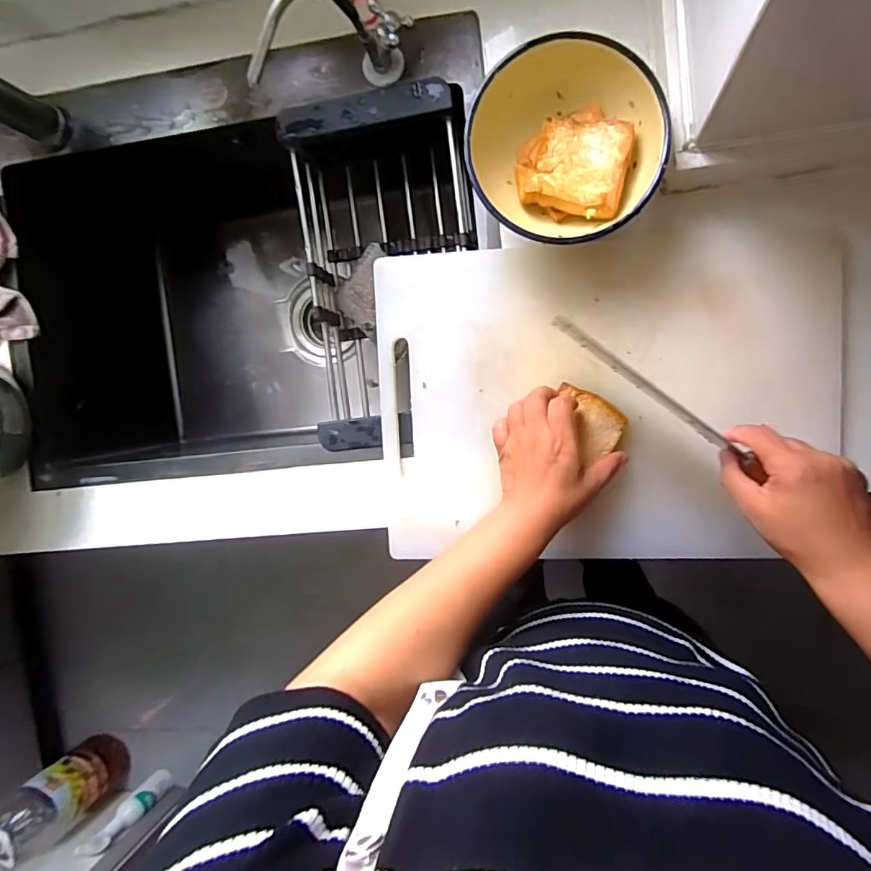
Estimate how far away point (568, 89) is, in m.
0.43
